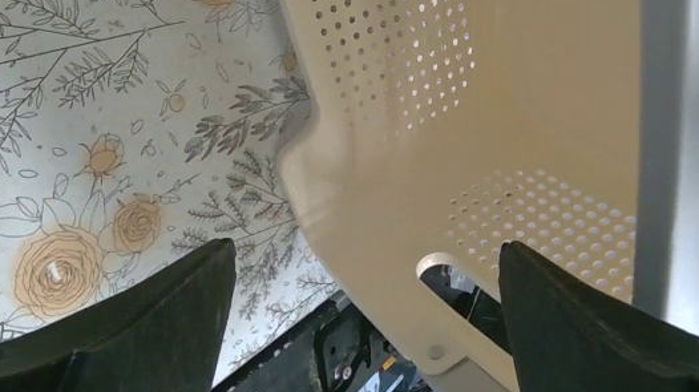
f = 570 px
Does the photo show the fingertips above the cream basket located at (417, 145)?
no

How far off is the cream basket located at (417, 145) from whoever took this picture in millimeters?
389 millimeters

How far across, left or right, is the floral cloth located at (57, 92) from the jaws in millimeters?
left: 134 millimeters

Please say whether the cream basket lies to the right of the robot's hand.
yes

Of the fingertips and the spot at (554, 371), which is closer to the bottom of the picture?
the spot at (554, 371)

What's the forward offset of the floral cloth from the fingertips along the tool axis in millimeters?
102 millimeters

